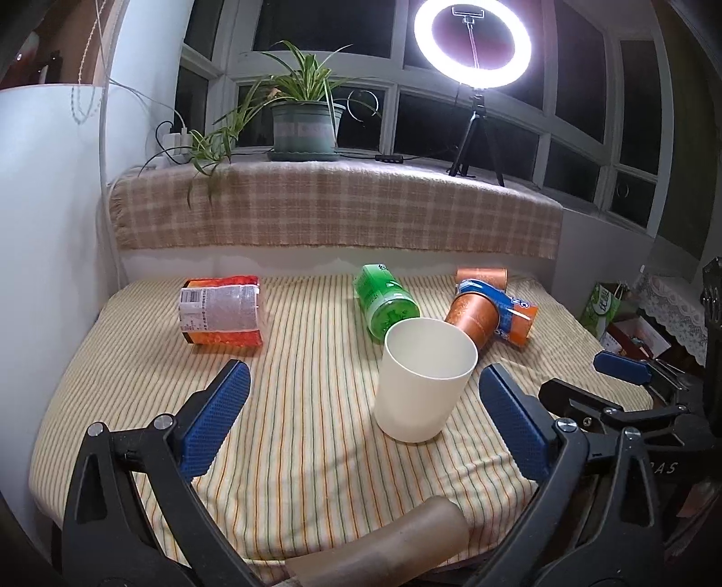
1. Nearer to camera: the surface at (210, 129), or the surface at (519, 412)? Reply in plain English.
Weighing the surface at (210, 129) against the surface at (519, 412) for camera distance, the nearer is the surface at (519, 412).
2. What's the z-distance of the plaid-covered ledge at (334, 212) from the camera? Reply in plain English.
From where the picture was taken, the plaid-covered ledge at (334, 212) is about 17.2 inches away.
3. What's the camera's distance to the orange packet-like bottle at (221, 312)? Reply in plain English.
The orange packet-like bottle at (221, 312) lies at roughly 10.7 inches from the camera.
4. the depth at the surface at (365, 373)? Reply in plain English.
The range from the camera to the surface at (365, 373) is 11.8 inches.
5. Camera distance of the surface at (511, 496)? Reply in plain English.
In camera coordinates, the surface at (511, 496) has a depth of 6.4 inches.
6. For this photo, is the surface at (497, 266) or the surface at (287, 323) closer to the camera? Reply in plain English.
Weighing the surface at (497, 266) against the surface at (287, 323) for camera distance, the nearer is the surface at (287, 323).
